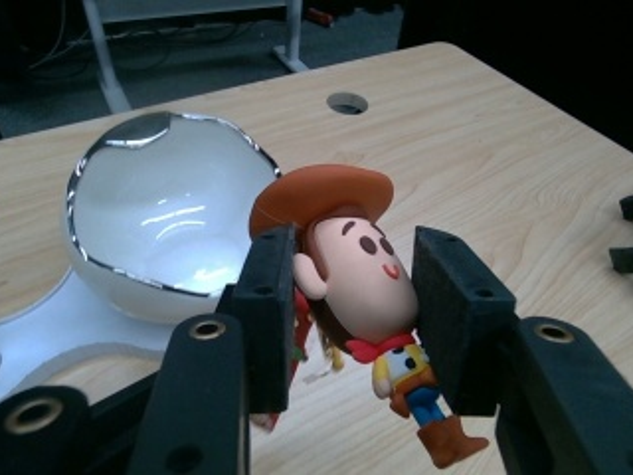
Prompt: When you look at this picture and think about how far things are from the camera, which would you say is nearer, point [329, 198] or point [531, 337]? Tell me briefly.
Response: point [531, 337]

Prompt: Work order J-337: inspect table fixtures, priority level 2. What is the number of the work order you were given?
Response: The work order number is J-337.

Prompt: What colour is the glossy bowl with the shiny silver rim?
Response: The bowl is white.

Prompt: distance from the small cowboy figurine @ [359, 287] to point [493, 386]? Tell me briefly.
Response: Somewhere around 35 mm.

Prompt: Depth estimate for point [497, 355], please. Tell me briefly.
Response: 76 mm from the camera.

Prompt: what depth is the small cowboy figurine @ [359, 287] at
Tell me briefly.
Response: Roughly 101 mm from the viewpoint.

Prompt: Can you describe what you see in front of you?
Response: I see a small cowboy figurine between my black gripper jaws, with a white silver-rimmed bowl behind it on a light wooden table.

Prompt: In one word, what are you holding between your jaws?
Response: Figurine

